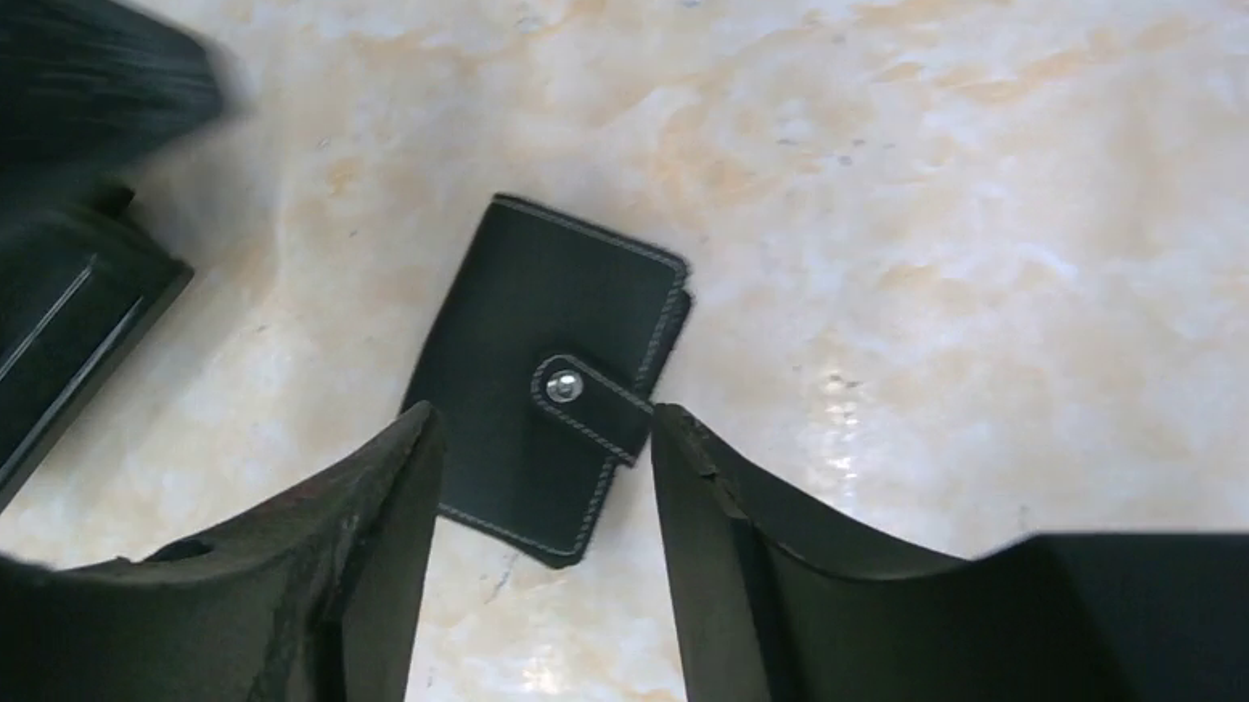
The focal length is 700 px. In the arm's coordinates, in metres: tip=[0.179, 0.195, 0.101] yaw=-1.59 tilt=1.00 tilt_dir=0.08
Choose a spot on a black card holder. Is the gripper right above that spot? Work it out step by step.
Black card holder: at (560, 320)
Spot straight below the gripper: (586, 414)
Offset right in the picture ≈ -0.009 m
Offset up in the picture ≈ 0.030 m
Picture right, in the arm's axes = (cos(yaw), sin(yaw)) = (cos(-1.59), sin(-1.59)) = (-0.019, -1.000)
Picture up, in the arm's axes = (-sin(yaw), cos(yaw)) = (1.000, -0.019)
Move = offset right · picture right + offset up · picture up = -0.009 · (-0.019, -1.000) + 0.030 · (1.000, -0.019) = (0.030, 0.008) m
Target = tip + move = (0.179, 0.195) + (0.030, 0.008) = (0.209, 0.203) m
Length of the move = √(0.030² + 0.008²) = 0.031 m
Lined up (within 0.02 m)? 0.031 ≥ 0.02, so no
